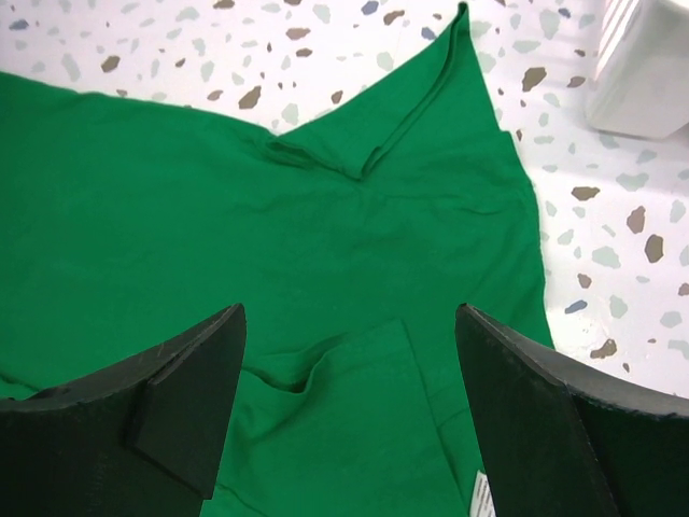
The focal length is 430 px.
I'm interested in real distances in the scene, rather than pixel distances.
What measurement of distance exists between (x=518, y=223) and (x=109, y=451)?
0.952ft

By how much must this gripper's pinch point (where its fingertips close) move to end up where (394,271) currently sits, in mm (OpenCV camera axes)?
(31, -13, 158)

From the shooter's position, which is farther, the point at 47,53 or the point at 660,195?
the point at 47,53

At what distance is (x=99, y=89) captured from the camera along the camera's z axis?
37.2 cm

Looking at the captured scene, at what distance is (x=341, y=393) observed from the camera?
294 mm

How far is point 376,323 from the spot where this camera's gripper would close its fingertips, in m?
0.155

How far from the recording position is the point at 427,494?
27.6 cm

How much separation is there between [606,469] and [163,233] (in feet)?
1.105

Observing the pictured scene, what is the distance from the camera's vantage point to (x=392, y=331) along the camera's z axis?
0.299 m

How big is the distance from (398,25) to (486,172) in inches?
5.87

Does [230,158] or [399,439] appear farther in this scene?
[230,158]

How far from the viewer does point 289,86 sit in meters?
0.351

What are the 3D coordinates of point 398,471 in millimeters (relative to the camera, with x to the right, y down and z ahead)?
(30, 137, 281)

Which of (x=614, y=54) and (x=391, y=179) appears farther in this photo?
(x=391, y=179)

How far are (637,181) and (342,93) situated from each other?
0.233 metres

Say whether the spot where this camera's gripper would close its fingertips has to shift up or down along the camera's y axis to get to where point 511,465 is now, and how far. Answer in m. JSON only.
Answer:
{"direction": "down", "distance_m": 0.029}

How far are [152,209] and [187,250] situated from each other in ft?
0.159

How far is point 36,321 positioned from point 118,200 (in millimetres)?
115

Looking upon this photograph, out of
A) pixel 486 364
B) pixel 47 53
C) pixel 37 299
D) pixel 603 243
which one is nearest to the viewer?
pixel 486 364

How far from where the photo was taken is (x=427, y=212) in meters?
0.314

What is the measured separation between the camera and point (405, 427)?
28.5cm

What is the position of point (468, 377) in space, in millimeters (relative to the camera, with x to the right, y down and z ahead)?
(37, 36, 134)

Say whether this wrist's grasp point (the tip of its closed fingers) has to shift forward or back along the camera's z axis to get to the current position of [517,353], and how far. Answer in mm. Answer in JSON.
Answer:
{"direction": "back", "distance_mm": 52}

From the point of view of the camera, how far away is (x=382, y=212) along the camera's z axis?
12.48 inches

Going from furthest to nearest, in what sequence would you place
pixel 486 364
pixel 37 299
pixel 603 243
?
pixel 37 299 > pixel 603 243 > pixel 486 364

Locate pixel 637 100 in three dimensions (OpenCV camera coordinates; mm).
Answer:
(175, -101, 257)

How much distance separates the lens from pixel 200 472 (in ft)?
0.348
